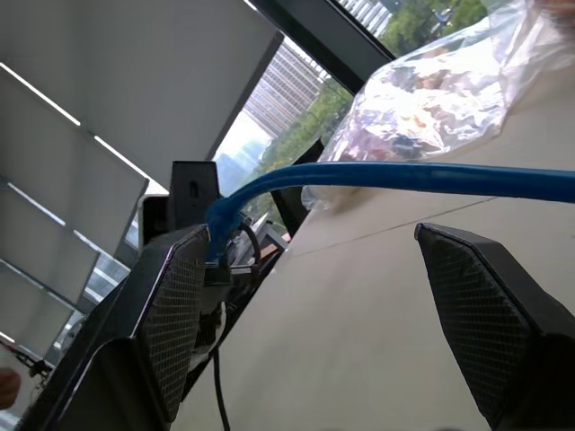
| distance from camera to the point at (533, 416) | 60 mm. |
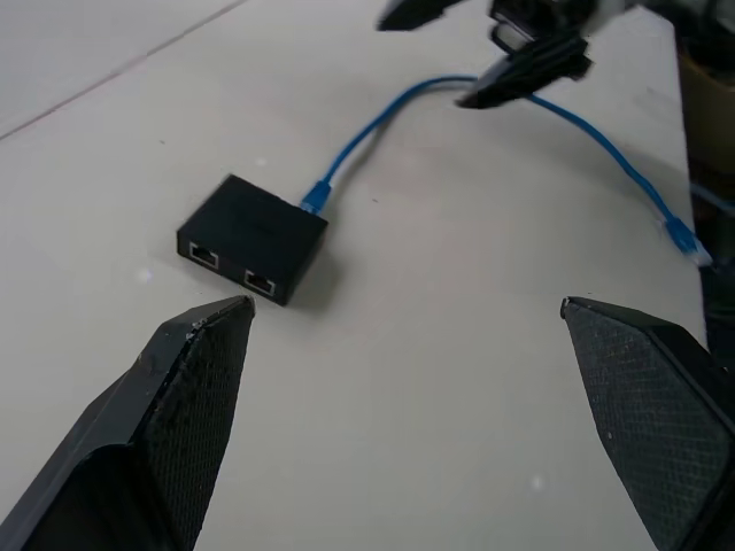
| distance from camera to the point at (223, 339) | 83 mm. |
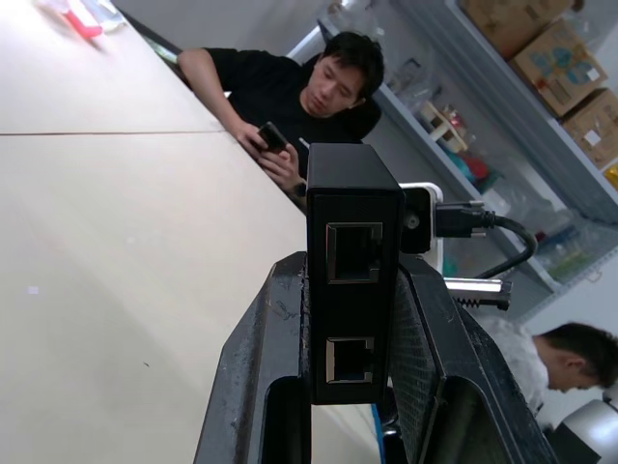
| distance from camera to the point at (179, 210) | 362 mm. |
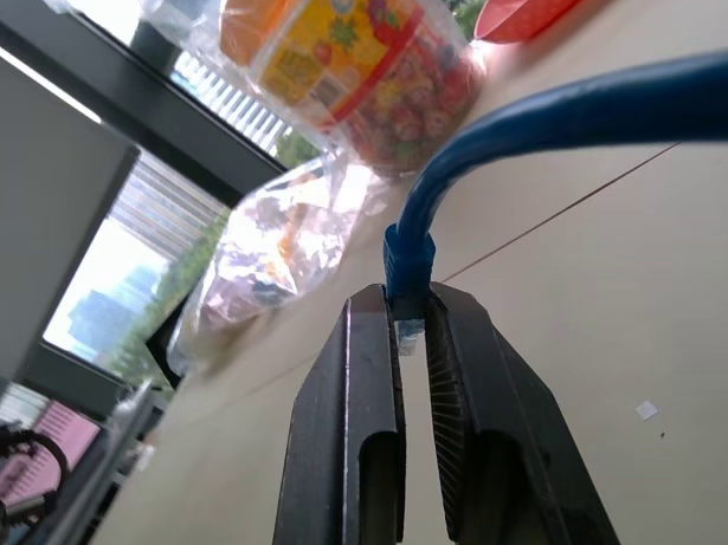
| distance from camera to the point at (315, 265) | 455 mm. |
